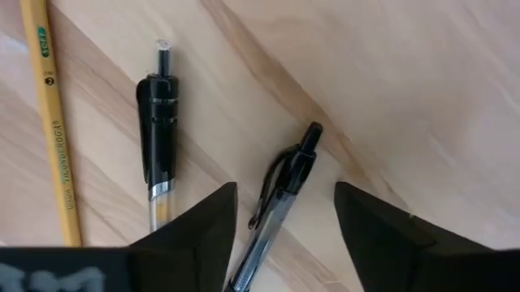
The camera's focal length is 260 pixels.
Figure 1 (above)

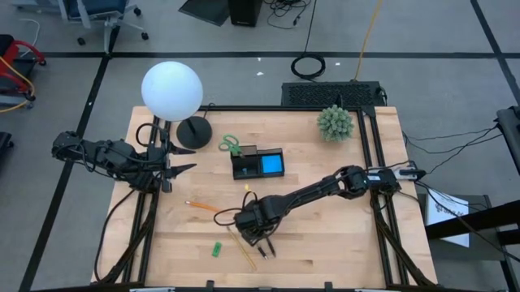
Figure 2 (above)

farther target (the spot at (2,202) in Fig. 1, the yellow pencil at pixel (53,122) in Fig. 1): The spot at (2,202) in Fig. 1.
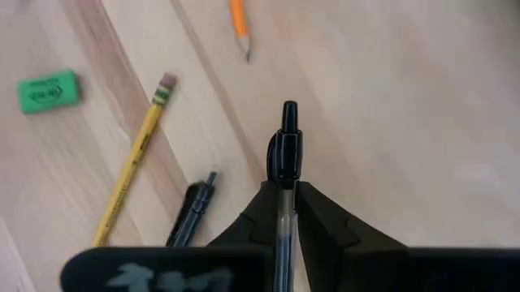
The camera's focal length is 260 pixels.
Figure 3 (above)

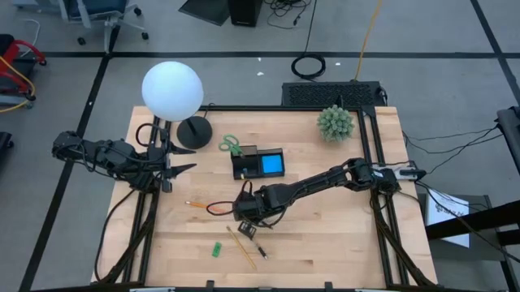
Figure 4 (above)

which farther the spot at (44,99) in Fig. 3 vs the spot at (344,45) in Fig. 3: The spot at (44,99) in Fig. 3.
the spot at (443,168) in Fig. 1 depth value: 80 millimetres.
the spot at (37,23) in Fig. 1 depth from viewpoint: 73 millimetres.
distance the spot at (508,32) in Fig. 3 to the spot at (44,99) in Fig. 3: 276 millimetres.
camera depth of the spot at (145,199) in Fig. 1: 92 millimetres.
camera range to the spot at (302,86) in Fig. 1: 74 millimetres.
